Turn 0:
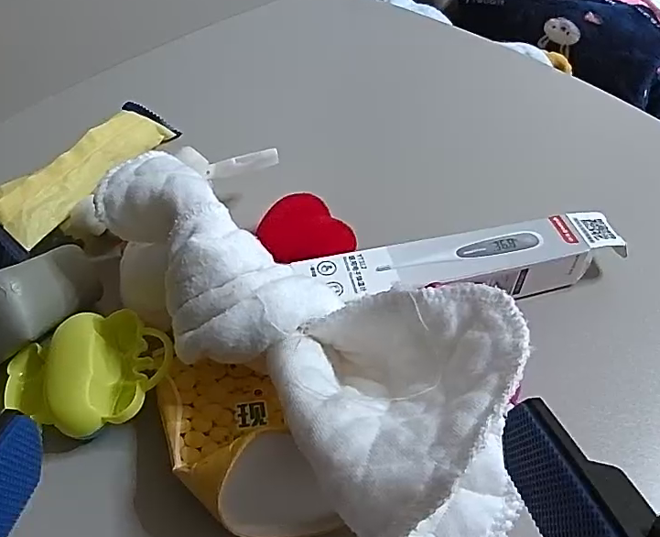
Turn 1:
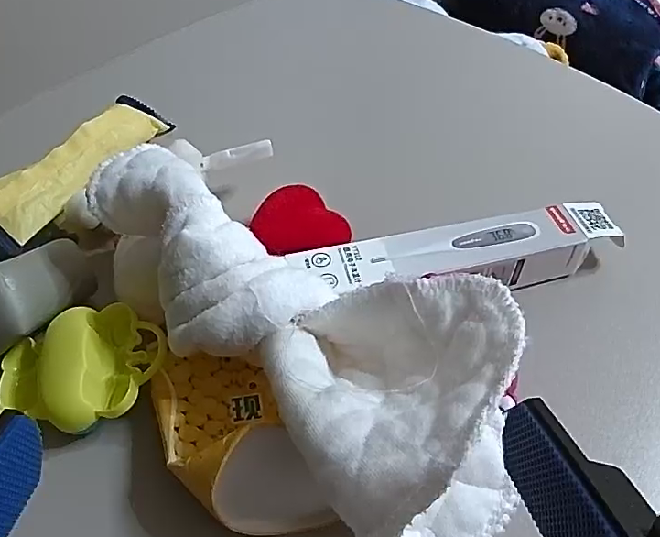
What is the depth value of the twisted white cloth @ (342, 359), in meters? Around 0.175 m
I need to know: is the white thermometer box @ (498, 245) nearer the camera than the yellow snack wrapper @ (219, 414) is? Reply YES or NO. NO
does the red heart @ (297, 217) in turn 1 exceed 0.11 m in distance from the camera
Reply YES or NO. YES
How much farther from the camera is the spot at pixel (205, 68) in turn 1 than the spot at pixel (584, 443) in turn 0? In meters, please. 0.196 m
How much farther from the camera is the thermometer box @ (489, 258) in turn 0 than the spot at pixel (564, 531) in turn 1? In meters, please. 0.158 m
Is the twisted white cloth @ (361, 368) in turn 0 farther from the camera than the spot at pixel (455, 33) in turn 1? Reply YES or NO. NO
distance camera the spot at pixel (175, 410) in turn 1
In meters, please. Around 0.201 m
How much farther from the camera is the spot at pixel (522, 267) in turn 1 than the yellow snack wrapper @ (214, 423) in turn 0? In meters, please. 0.045 m
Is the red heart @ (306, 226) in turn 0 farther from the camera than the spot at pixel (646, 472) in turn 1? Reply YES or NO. YES
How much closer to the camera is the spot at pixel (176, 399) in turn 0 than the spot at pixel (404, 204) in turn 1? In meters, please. 0.091 m
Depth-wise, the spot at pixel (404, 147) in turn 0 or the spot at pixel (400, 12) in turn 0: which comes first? The spot at pixel (404, 147) in turn 0
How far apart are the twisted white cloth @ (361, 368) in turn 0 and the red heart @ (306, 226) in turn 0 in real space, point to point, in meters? Around 0.105 m
